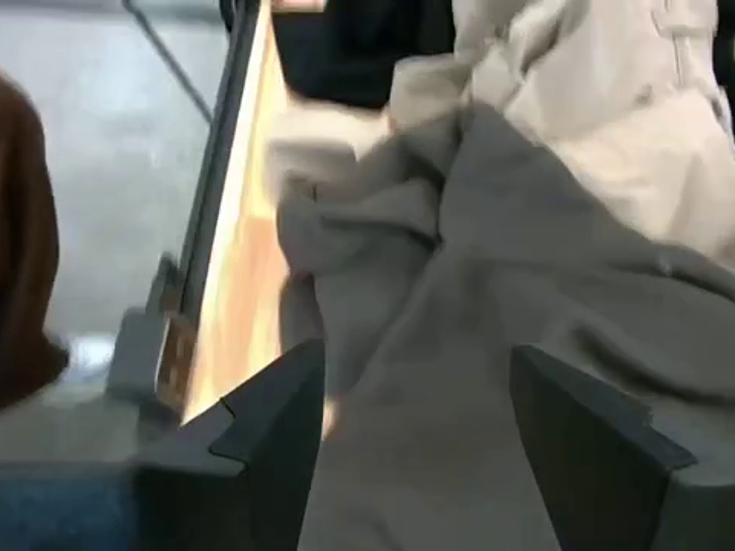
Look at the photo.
3D dist the spot at pixel column 529, row 166 to the olive-grey garment located at column 472, row 322 (meters):
0.079
the olive-grey garment located at column 472, row 322 camera distance (meters):
0.240
the spot at pixel column 111, row 109 to the spot at pixel column 656, row 424 straight line (meters):
1.549
farther item, the spot at pixel column 158, row 181 vs the spot at pixel column 519, row 31:
spot at pixel column 158, row 181
nearer of the spot at pixel column 111, row 109 and the spot at pixel column 656, row 424:
spot at pixel column 656, row 424
